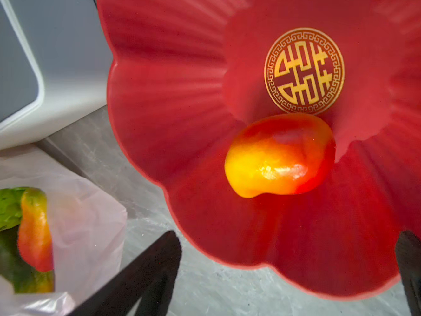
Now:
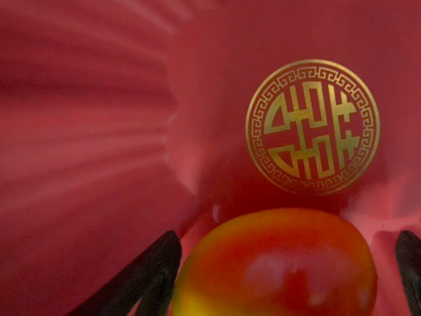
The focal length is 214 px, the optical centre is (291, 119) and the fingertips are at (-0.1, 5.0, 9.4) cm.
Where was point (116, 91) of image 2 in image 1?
[197, 57]
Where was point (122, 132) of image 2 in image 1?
[200, 79]
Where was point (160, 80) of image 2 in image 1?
[218, 50]
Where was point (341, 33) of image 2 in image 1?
[314, 10]
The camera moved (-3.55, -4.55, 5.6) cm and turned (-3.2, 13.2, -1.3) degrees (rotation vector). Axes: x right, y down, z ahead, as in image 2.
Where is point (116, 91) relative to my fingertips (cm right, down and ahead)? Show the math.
Match in image 1: (197, 57)
Lens distortion: small
Without the rotation = (197, 57) rotated by (3.2, -13.2, 1.3) degrees = (129, 30)
Parallax in y = 30 − 91 = -61 px
Pixels from centre = 30 − 119 = -89 px
Depth = (focal length × move down − pixels from centre × move ahead) ÷ parallax = (214 × (-4.55) − (-89) × 5.6) ÷ (-61) = (-973.7 − (-498.4)) ÷ (-61) = -475.3 ÷ (-61) = 7.8 cm
Right of the camera = (x − centre x) × depth ÷ focal length = (116 − 291) × 7.8 ÷ 214 = -6.4 cm
Down from the camera = (y − centre y) × depth ÷ focal length = (91 − 119) × 7.8 ÷ 214 = -1.0 cm
From the fingertips = (right, down, depth) − fingertips = (-6.4, -1.0, 7.8) − (-0.1, 5.0, 9.4) = (-6.3, -6.0, -1.6) cm
If I closed now, would that point be between the fingertips? no
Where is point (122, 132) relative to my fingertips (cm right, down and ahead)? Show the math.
Match in image 1: (200, 79)
Lens distortion: small
Without the rotation = (200, 79) rotated by (3.2, -13.2, 1.3) degrees = (134, 57)
Parallax in y = 57 − 132 = -75 px
Pixels from centre = 57 − 119 = -62 px
Depth = (focal length × move down − pixels from centre × move ahead) ÷ parallax = (214 × (-4.55) − (-62) × 5.6) ÷ (-75) = (-973.7 − (-347.2)) ÷ (-75) = -626.5 ÷ (-75) = 8.4 cm
Right of the camera = (x − centre x) × depth ÷ focal length = (122 − 291) × 8.4 ÷ 214 = -6.6 cm
Down from the camera = (y − centre y) × depth ÷ focal length = (132 − 119) × 8.4 ÷ 214 = 0.5 cm
From the fingertips = (right, down, depth) − fingertips = (-6.6, 0.5, 8.4) − (-0.1, 5.0, 9.4) = (-6.5, -4.5, -1.0) cm
If I closed now, would that point be between the fingertips? no
